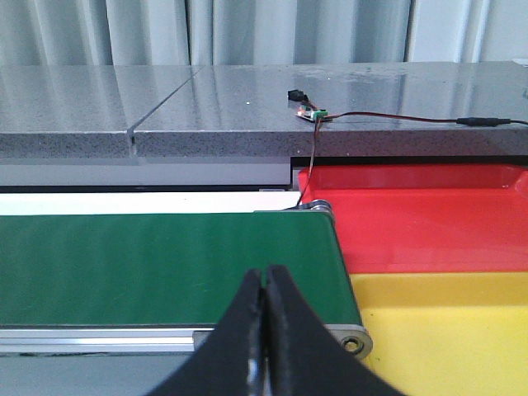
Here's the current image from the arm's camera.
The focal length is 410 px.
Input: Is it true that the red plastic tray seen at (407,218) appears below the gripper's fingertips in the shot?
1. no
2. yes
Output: 1
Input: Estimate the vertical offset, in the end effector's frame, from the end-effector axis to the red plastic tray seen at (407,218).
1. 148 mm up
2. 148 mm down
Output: 2
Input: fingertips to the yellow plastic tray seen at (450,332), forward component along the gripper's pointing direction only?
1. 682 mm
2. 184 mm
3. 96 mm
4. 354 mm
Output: 2
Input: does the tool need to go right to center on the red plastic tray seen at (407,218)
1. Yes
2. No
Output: 1
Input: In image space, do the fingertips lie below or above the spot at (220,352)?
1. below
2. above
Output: 2
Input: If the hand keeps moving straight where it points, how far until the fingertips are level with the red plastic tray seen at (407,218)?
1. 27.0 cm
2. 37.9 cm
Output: 2
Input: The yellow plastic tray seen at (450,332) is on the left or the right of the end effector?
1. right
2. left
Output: 1
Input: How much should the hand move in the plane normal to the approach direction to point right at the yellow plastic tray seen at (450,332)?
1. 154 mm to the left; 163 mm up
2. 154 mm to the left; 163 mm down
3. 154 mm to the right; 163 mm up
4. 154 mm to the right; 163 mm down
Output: 4
